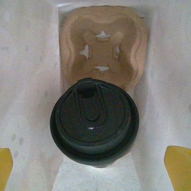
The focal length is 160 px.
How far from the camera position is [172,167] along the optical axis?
0.089 meters

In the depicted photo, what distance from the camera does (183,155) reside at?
0.080 m

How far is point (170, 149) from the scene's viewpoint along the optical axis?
91 mm

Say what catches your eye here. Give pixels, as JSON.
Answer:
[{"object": "takeout coffee", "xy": [94, 123]}, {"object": "paper bag", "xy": [6, 79]}, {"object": "moulded brown cup carrier", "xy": [102, 43]}]

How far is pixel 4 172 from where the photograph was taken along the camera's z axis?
8.4 centimetres

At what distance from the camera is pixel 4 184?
3.30 inches
